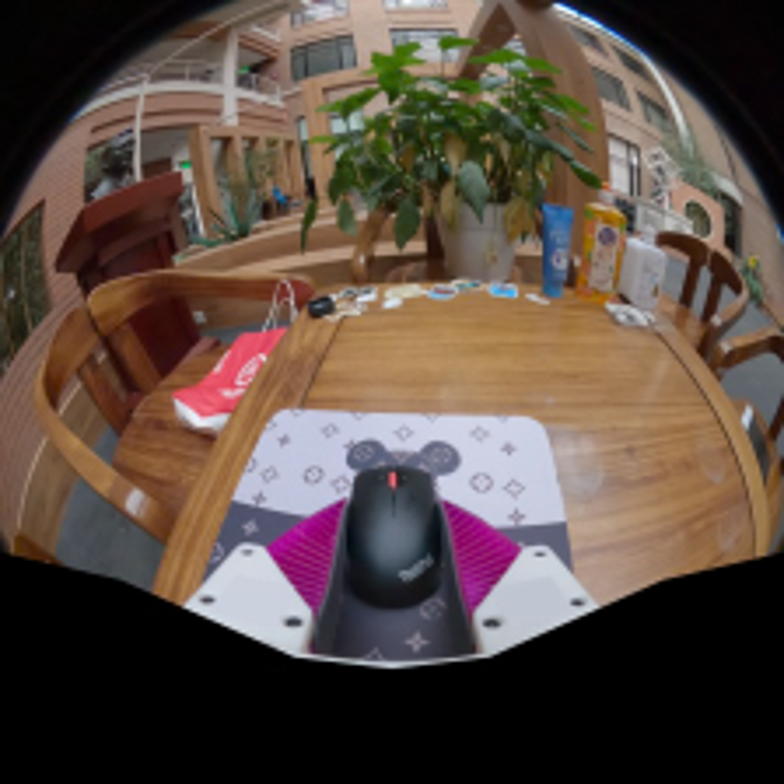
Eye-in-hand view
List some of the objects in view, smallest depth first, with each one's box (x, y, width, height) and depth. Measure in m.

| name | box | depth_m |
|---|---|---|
| white patterned mouse pad | [203, 410, 367, 168] | 0.219 |
| blue tube | [542, 203, 32, 95] | 0.375 |
| orange bottle | [578, 186, 48, 118] | 0.398 |
| small black object | [308, 298, 28, 20] | 0.444 |
| small sticker | [427, 284, 31, 17] | 0.488 |
| red shopping bag | [175, 329, 112, 105] | 0.501 |

